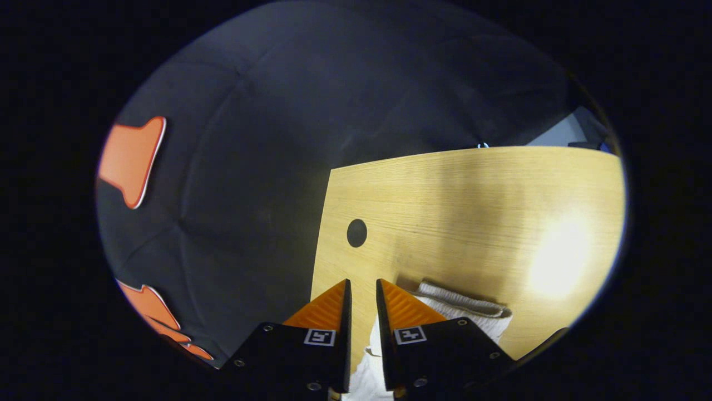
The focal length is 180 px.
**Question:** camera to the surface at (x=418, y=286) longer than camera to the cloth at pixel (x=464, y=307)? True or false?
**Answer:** true

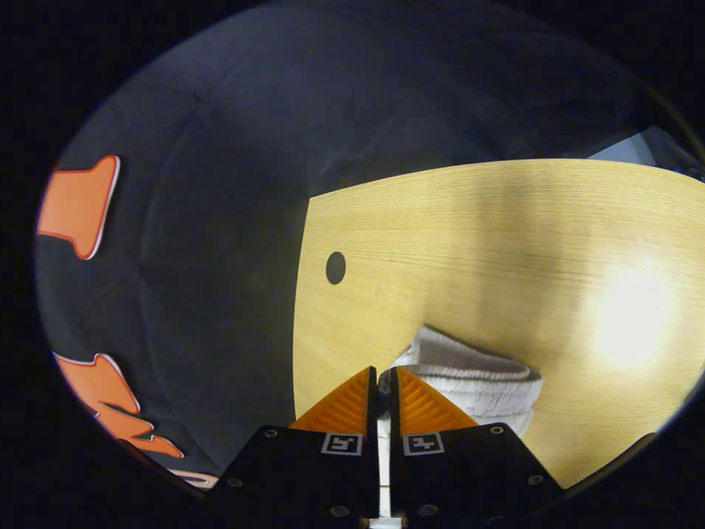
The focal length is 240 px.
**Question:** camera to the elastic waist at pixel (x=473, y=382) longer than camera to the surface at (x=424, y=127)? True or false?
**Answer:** false

